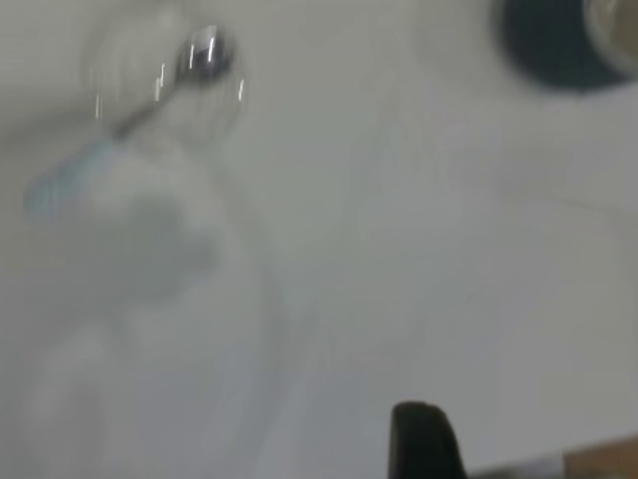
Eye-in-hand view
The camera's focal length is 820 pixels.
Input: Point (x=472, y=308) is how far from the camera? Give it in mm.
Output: 540 mm
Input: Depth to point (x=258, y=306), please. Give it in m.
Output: 0.497 m
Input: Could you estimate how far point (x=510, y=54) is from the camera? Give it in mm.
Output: 529 mm
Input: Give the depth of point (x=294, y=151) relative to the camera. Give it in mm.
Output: 495 mm
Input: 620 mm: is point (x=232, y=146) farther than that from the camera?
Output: No
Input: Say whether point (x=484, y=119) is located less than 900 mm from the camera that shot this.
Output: Yes
